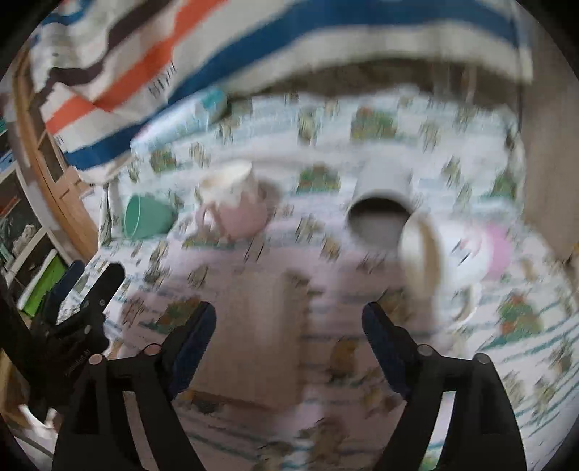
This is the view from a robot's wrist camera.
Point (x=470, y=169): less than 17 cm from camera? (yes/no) no
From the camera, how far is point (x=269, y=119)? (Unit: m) Around 0.303 m.
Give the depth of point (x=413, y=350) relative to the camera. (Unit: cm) 6.6 cm.
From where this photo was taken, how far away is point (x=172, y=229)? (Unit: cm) Point (x=172, y=229) sits about 39.6 cm away.
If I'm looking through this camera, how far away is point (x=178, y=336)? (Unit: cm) I'd estimate 7.8 cm.
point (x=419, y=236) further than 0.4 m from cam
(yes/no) no
